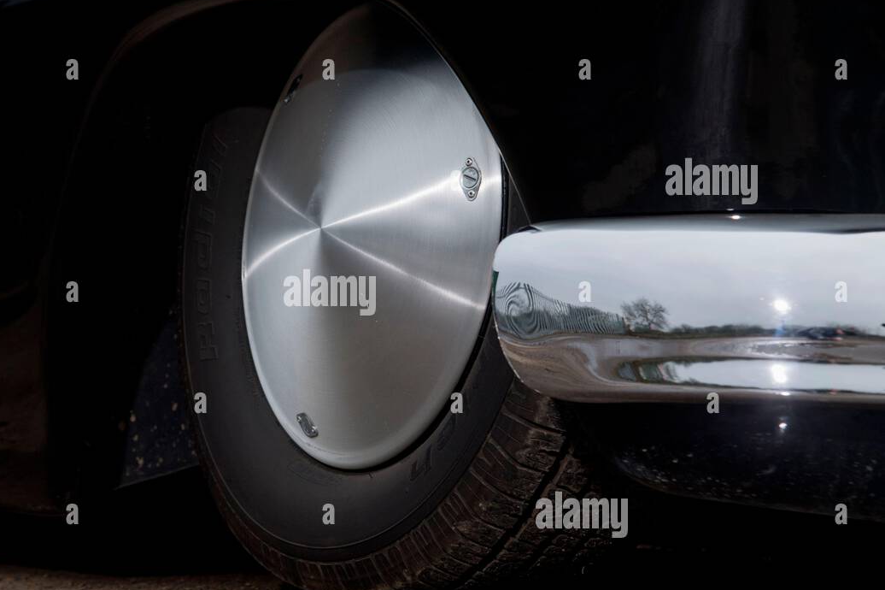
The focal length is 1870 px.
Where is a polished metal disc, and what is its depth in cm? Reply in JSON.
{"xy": [369, 241], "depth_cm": 169.2}
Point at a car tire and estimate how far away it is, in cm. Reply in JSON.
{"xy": [388, 503], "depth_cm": 165.8}
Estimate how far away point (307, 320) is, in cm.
174.5
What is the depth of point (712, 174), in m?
1.406
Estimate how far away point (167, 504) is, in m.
1.942
